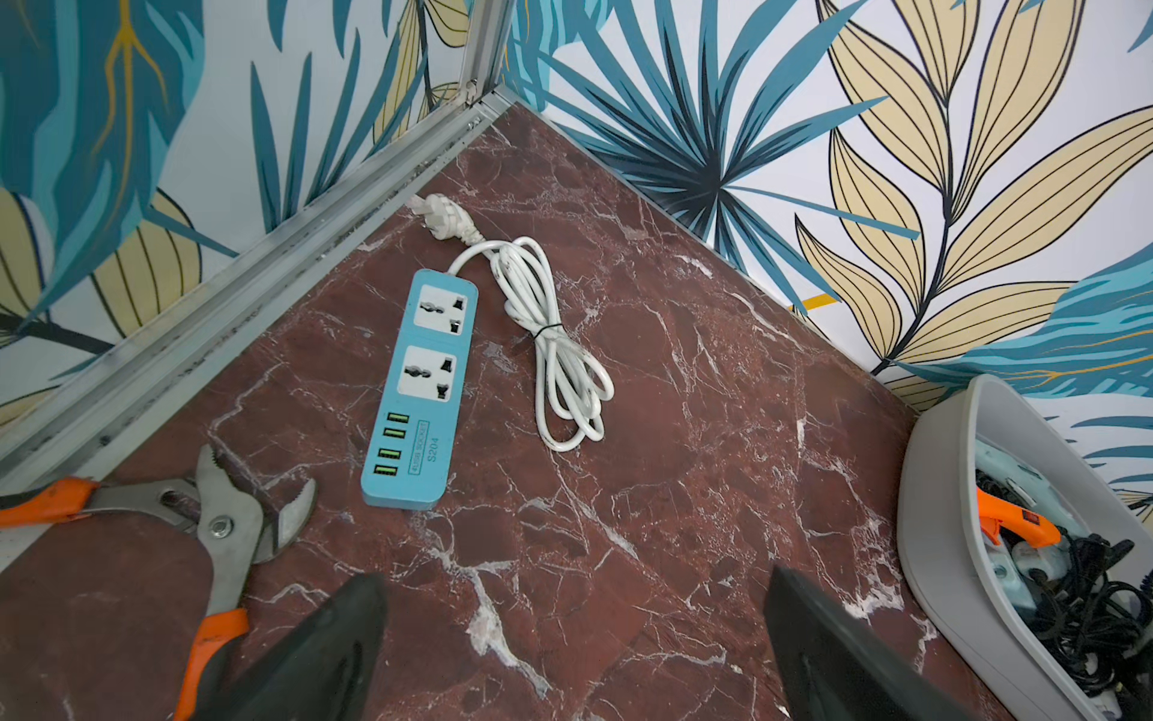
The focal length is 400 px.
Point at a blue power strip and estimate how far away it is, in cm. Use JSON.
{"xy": [414, 431], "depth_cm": 25.9}
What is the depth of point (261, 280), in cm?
31.8
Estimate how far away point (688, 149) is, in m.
0.486
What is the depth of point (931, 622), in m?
0.426
